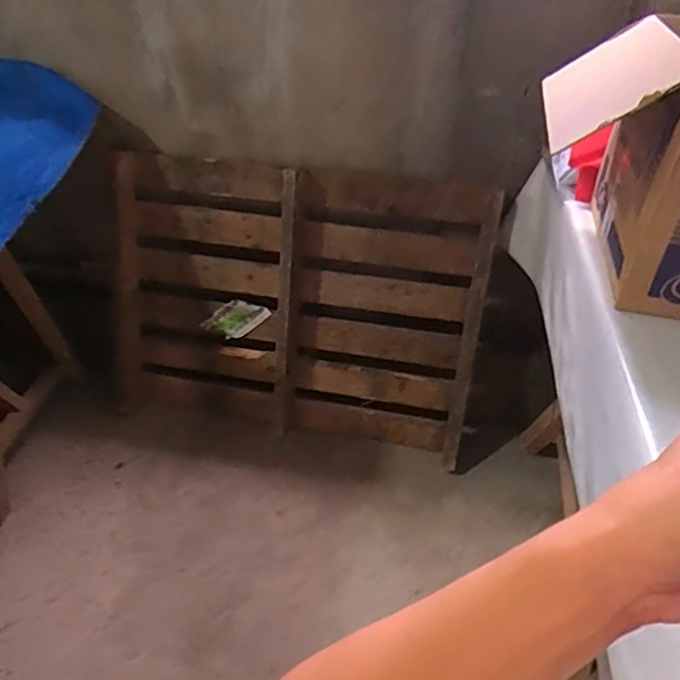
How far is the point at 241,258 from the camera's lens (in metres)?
1.462

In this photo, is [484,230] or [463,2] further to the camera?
[484,230]

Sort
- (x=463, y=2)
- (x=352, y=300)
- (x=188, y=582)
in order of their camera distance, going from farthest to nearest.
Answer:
1. (x=352, y=300)
2. (x=188, y=582)
3. (x=463, y=2)

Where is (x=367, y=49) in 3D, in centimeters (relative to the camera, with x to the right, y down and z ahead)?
(6.1, -64.8, 126.0)

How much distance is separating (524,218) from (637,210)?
0.568 metres

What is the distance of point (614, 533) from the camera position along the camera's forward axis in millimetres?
199

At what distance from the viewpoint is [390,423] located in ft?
5.092

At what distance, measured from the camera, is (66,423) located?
1.570 m

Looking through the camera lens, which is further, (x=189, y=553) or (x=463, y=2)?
(x=189, y=553)

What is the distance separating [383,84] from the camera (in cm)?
129.6

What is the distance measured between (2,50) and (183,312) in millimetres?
784

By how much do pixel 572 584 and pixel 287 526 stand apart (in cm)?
123.4

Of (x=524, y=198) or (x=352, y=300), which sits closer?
(x=524, y=198)

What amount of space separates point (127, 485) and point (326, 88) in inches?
42.61

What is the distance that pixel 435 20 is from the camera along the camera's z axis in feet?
3.834

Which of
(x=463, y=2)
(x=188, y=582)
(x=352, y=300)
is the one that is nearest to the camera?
(x=463, y=2)

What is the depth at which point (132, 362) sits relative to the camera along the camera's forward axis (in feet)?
5.325

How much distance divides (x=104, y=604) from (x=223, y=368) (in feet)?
2.079

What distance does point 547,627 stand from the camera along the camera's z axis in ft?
0.713

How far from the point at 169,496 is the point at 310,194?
82.1 cm

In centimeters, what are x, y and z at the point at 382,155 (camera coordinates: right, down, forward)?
(10.2, -44.5, 135.9)

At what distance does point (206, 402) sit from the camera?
159.6 cm

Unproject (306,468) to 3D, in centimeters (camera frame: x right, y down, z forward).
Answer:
(-9.0, 34.4, 151.7)
